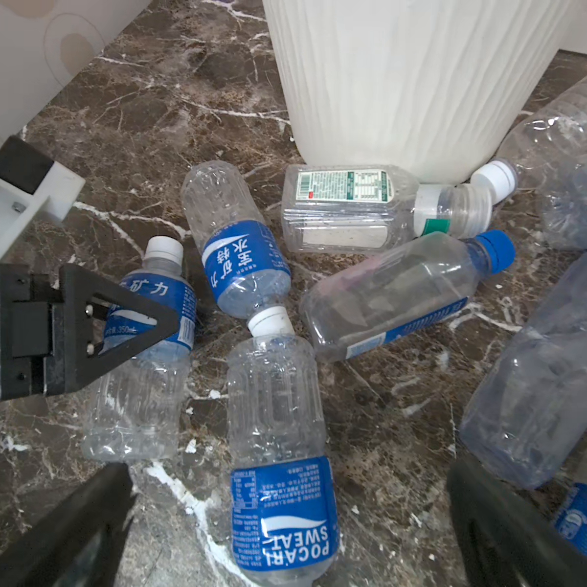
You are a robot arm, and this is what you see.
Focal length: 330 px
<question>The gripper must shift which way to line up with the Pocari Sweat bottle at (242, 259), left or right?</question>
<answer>Left</answer>
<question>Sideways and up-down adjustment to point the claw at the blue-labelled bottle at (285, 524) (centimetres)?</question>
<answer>0.1 cm to the left, 9.3 cm down</answer>
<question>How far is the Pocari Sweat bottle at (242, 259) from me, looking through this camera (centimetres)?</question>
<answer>Approximately 24.1 cm</answer>
